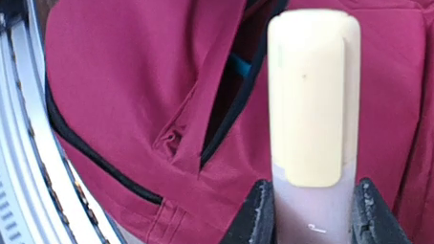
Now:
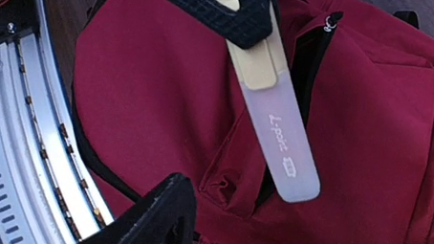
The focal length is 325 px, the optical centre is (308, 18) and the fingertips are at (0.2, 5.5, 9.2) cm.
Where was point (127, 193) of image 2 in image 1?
[89, 155]
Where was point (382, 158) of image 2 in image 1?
[363, 109]
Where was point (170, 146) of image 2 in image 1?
[128, 105]
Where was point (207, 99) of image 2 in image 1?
[170, 57]
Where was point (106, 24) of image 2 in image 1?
out of view
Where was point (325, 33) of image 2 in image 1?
out of view
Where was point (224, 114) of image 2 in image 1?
[185, 71]
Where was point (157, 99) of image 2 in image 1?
[118, 61]
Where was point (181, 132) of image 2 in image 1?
[139, 90]
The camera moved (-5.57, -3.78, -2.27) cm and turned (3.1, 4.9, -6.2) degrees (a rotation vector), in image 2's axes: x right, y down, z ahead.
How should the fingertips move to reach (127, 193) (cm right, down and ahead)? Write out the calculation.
In image 1: (89, 155)
Lens distortion: too large to triangulate
Depth by eye ≈ 19.6 cm
Right of the camera ≈ -13.8 cm
Down from the camera ≈ 13.3 cm
From the fingertips = (right, down, depth) - fingertips = (-13.8, 13.3, 19.6) - (0.2, 5.5, 9.2) = (-14.0, 7.8, 10.4) cm
Between the fingers? no
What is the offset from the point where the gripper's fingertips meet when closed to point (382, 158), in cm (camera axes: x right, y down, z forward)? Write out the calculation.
In image 1: (363, 109)
Lens distortion: too large to triangulate
Depth by eye ≈ 27.4 cm
Right of the camera ≈ 6.8 cm
Down from the camera ≈ 12.8 cm
From the fingertips = (right, down, depth) - fingertips = (6.8, 12.8, 27.4) - (0.2, 5.5, 9.2) = (6.6, 7.3, 18.2) cm
Between the fingers? no
